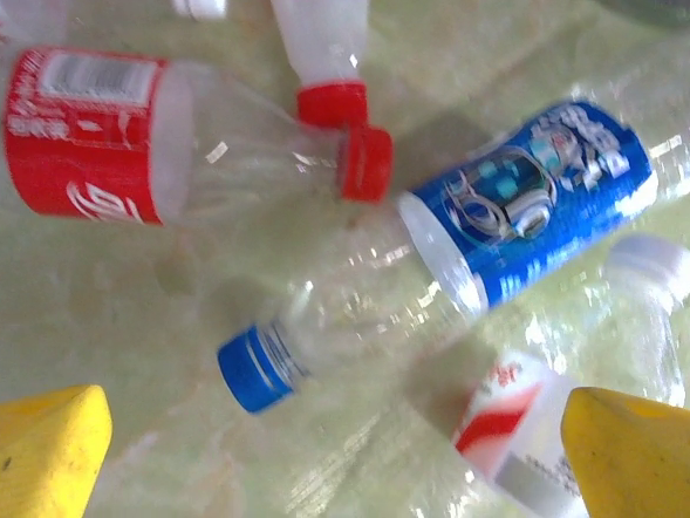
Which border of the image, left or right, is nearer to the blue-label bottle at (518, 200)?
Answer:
right
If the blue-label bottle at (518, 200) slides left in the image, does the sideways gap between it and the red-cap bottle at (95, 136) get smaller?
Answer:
yes
